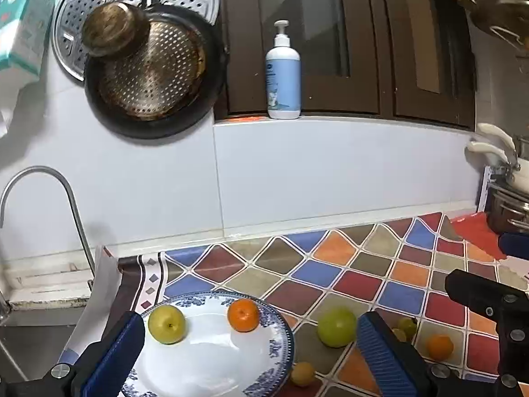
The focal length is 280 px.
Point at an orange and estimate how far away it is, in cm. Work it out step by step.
Position in the image: (242, 314)
Edges: (237, 299), (248, 331)
Span in pixels = sqrt((248 - 237)^2 + (331 - 299)^2) = 34 px
Physical span: about 4.2 cm
Depth = focal length * physical span / span in pixels = 280 * 4.2 / 34 = 34.6 cm
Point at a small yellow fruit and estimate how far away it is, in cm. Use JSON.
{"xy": [304, 372], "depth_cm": 25.3}
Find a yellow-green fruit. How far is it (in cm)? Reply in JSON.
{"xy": [167, 322], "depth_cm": 30.7}
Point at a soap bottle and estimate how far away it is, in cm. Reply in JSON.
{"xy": [282, 60], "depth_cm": 39.7}
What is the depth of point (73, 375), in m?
0.064
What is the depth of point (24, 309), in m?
0.399
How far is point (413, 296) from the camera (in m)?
0.368
